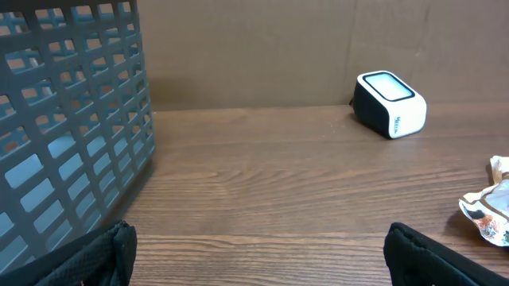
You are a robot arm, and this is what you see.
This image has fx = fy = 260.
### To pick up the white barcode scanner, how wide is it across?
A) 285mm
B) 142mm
B

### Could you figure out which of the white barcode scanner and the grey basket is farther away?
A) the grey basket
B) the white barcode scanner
B

